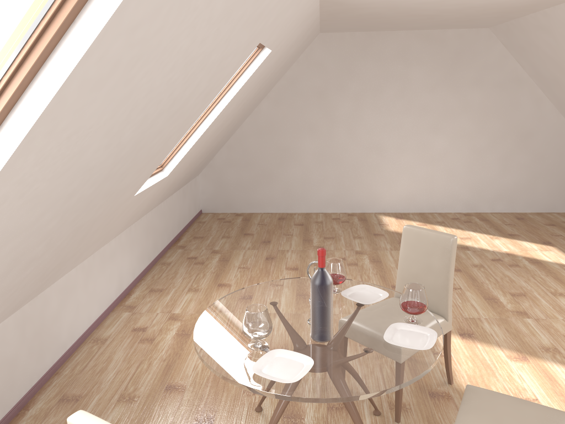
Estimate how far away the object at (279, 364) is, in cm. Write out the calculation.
Opposite edges: (258, 359), (308, 372)
Real size ~ 21.2 cm
Size in pixels = sqrt((308 - 258)**2 + (372 - 359)**2) = 52 px
Focal length ~ 490 px
Distance from the camera = focal length * real size / size in pixels = 490 * 21.2 / 52 = 199.8 cm
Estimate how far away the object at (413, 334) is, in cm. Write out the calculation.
Opposite edges: (385, 330), (436, 341)
Real size ~ 23.8 cm
Size in pixels = sqrt((436 - 385)**2 + (341 - 330)**2) = 52 px
Distance from the camera = focal length * real size / size in pixels = 490 * 23.8 / 52 = 224.3 cm
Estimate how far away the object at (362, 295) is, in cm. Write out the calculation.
Opposite edges: (341, 292), (388, 294)
Real size ~ 26.1 cm
Size in pixels = sqrt((388 - 341)**2 + (294 - 292)**2) = 47 px
Distance from the camera = focal length * real size / size in pixels = 490 * 26.1 / 47 = 272.1 cm
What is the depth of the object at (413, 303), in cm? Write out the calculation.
Opposite edges: (413, 282), (413, 324)
Real size ~ 20.2 cm
Size in pixels = 324 - 282 = 42 px
Distance from the camera = focal length * real size / size in pixels = 490 * 20.2 / 42 = 235.7 cm
